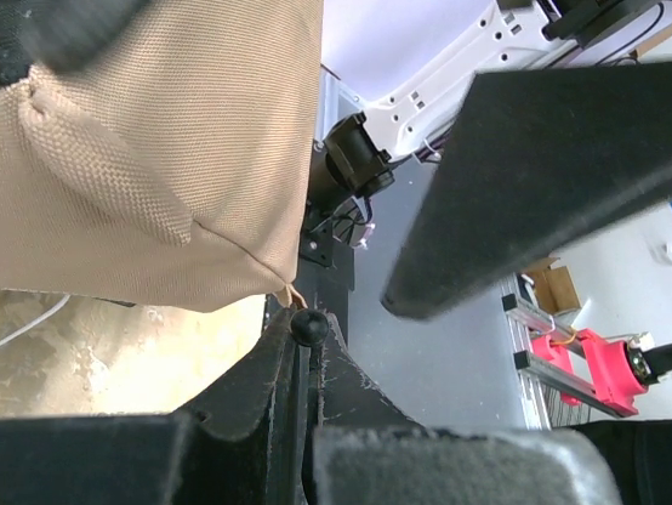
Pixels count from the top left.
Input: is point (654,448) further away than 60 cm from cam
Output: yep
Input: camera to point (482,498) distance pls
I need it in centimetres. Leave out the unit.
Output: 3.1
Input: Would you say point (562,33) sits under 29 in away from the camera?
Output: yep
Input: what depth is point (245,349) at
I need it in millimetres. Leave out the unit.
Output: 457
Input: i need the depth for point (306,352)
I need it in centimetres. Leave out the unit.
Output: 10.6
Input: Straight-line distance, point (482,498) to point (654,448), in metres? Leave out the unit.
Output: 1.102
